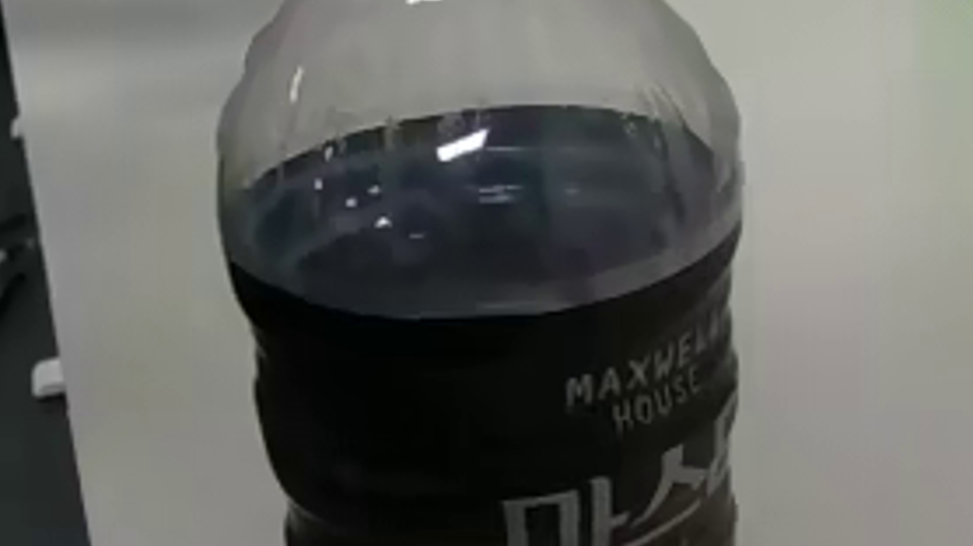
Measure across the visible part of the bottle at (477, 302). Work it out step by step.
True size ≈ 6.2 cm
Edges: (239, 302), (729, 302)
Size in pixels = 729 − 239 = 490 px
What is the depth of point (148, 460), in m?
0.350
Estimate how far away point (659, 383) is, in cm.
17.0
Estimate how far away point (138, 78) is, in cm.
60.1
